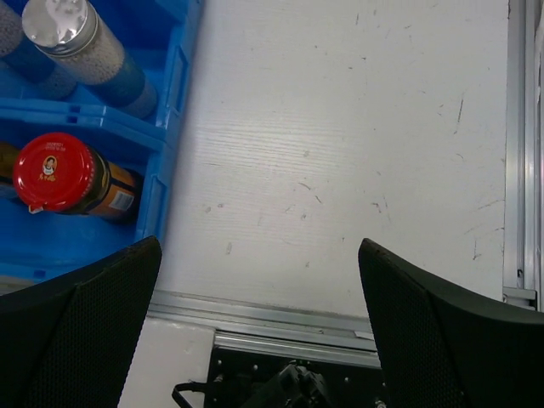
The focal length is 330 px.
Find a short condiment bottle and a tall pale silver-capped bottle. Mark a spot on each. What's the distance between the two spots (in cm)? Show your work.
Short condiment bottle: at (61, 176), depth ≈ 26.1 cm
Tall pale silver-capped bottle: at (66, 29), depth ≈ 26.4 cm
Gap in the image plane ≈ 11.8 cm
Depth gap = 26.4 − 26.1 = 0.3 cm
Total distance = √(gap in the image plane² + depth gap²) = √(11.8² + 0.3²) = 11.8 cm
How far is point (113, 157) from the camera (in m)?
0.38
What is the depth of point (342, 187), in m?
0.39
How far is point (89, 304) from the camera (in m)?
0.10
